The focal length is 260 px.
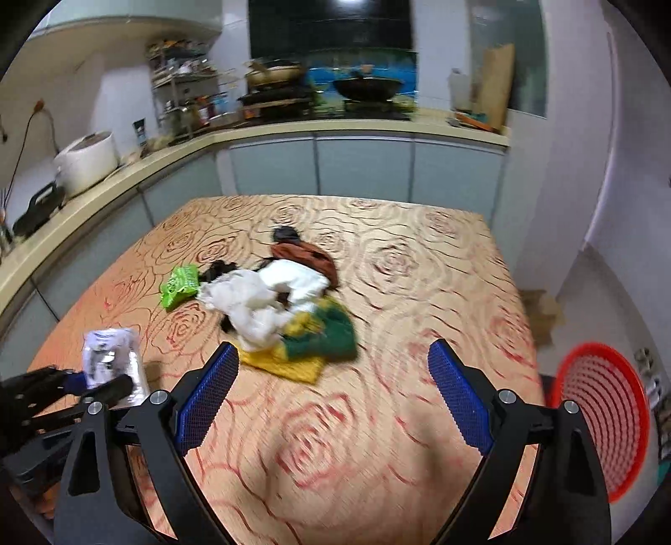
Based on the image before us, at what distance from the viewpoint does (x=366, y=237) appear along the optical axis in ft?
1.197

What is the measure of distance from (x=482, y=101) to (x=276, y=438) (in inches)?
50.83

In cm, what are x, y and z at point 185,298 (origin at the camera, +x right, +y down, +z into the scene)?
(-18.4, 2.8, 28.3)

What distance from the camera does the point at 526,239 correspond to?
69.8 cm

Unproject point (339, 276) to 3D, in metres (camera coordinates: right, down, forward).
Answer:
(0.008, 0.001, 0.301)

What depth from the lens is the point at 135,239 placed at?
0.586m

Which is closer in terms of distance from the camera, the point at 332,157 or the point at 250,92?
the point at 332,157

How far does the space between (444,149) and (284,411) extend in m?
0.962

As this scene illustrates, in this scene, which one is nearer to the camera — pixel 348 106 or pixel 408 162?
pixel 408 162

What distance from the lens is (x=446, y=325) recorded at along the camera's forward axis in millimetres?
235

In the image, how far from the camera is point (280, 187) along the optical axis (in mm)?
1004

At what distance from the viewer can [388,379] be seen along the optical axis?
197 mm

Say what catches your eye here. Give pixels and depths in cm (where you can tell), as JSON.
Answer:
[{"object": "white rice cooker", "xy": [86, 162]}, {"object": "bright green wrapper", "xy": [180, 285], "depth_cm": 27.5}, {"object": "brown wrapper", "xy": [304, 258], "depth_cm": 26.2}, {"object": "red mesh basket", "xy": [604, 419]}]

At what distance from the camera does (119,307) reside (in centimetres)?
27.2

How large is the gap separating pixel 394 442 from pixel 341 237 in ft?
0.906

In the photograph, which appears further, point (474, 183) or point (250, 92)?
point (250, 92)

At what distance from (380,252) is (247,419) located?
251 millimetres

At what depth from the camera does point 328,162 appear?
913 mm
